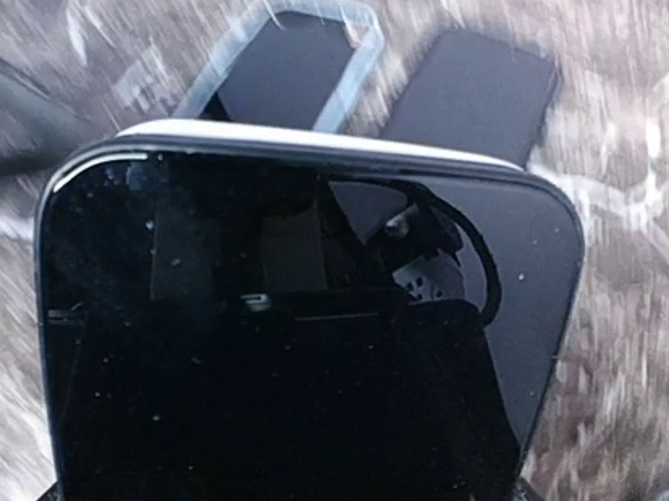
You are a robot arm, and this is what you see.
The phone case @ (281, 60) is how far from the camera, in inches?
Around 11.6 inches.
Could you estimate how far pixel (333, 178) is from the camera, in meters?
The camera is 0.052 meters from pixel (333, 178).
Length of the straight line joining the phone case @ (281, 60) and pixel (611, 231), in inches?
Straight line: 7.7 inches.
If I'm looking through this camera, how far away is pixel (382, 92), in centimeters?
28.5 centimeters or so.
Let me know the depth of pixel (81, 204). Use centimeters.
The camera is 4.9 centimeters from pixel (81, 204).
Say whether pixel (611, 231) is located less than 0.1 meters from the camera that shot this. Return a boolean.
false
